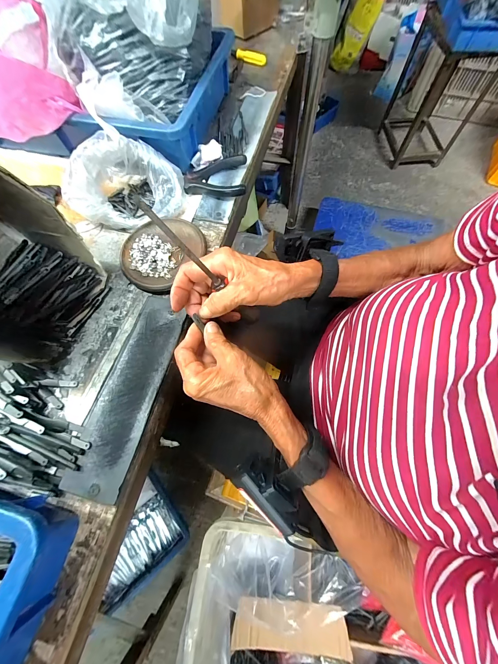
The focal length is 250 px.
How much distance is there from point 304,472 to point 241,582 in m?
0.446

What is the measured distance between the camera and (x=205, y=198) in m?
0.379

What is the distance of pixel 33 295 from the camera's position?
29.6 cm

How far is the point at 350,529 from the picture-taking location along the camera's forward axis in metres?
0.210

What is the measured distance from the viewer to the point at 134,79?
361mm

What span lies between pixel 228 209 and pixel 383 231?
2.877 ft

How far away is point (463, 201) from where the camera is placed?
3.877 feet

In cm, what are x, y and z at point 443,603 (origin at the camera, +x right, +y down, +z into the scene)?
(12.5, 17.4, 16.2)

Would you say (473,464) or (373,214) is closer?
(473,464)

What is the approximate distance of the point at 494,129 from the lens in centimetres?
138.0

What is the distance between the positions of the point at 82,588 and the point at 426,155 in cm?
179.6

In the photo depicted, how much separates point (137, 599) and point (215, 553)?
0.437m

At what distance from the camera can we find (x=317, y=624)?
0.529 metres

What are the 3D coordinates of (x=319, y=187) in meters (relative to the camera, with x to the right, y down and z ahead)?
(0.360, -0.737, 1.290)

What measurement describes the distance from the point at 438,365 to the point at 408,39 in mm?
2019

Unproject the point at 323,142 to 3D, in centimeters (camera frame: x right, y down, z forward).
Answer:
(41.2, -105.2, 140.6)

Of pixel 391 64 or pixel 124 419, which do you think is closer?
pixel 124 419

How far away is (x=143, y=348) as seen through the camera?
0.948ft

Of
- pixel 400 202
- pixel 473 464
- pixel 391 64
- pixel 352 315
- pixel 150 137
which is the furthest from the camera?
pixel 391 64

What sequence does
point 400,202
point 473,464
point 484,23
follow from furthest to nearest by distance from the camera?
point 400,202 > point 484,23 > point 473,464

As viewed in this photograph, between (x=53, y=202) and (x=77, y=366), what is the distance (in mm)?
282

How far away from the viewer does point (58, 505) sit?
0.792ft

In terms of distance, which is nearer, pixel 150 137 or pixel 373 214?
pixel 150 137
